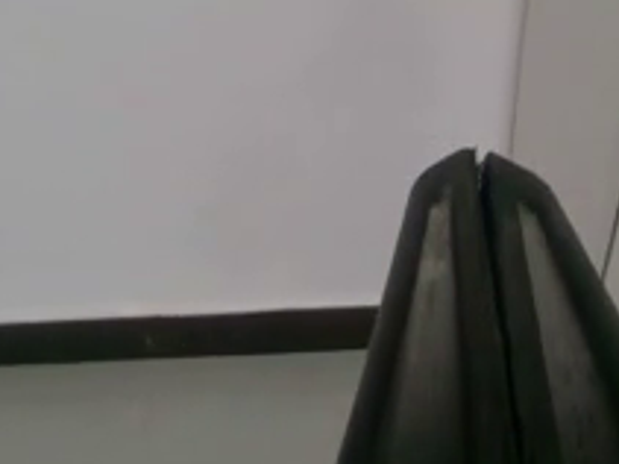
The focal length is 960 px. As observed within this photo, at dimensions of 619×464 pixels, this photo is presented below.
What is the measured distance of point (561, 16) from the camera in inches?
24.31

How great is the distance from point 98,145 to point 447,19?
1.042 feet

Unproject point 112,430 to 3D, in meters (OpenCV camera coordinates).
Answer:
(-0.195, 0.200, 0.996)

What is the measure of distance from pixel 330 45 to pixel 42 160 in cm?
27.5

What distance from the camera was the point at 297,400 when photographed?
100.3cm

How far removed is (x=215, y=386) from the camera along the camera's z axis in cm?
102.0

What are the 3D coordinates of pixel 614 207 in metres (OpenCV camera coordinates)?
(0.172, -0.014, 0.529)

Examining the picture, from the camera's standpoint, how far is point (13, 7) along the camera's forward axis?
0.75 metres

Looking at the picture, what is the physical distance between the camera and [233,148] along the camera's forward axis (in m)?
0.85

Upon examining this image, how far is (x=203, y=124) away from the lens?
2.728 ft

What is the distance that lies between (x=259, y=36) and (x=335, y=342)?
1.256 ft

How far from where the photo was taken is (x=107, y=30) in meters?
0.77

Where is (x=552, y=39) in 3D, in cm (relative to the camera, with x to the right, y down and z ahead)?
(16.8, -13.2, 65.0)

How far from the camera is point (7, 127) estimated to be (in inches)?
32.89

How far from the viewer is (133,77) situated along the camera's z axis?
0.80 m
